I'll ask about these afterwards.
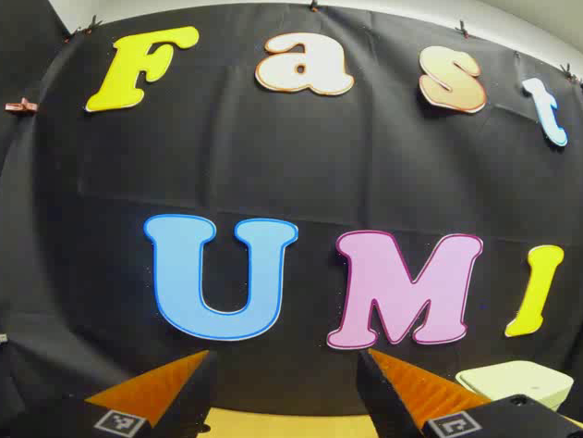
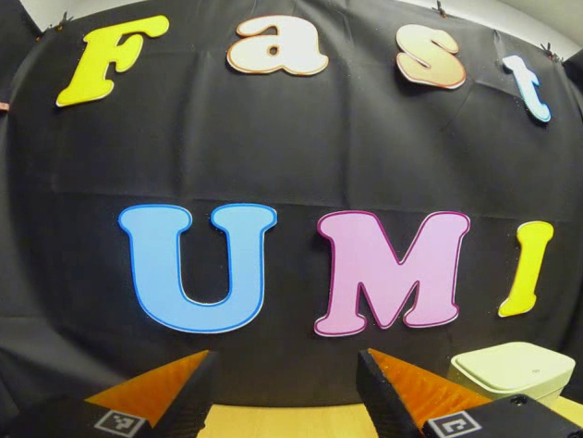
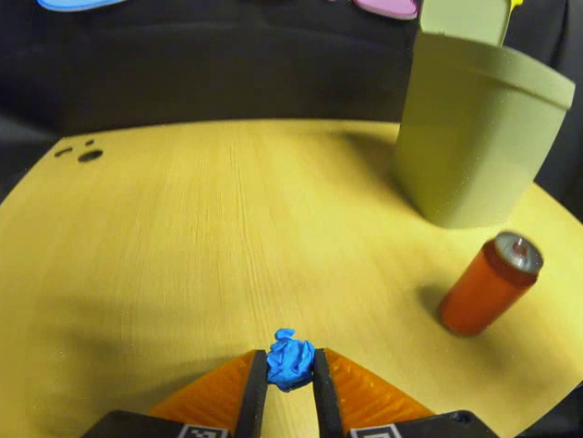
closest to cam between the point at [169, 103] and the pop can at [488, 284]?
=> pop can at [488, 284]
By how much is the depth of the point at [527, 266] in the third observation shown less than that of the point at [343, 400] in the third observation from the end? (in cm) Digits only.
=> 42.6
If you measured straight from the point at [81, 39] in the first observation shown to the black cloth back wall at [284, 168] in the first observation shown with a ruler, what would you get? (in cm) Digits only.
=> 89.1
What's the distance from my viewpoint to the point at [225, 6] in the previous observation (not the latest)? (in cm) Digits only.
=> 55.1
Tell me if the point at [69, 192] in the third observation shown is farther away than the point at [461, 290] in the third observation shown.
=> yes
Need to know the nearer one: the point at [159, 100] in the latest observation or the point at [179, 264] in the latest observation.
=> point at [179, 264] in the latest observation
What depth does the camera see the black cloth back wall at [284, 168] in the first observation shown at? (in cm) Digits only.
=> 59.3
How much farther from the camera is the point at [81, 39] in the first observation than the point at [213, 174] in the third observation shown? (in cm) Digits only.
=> 20.1
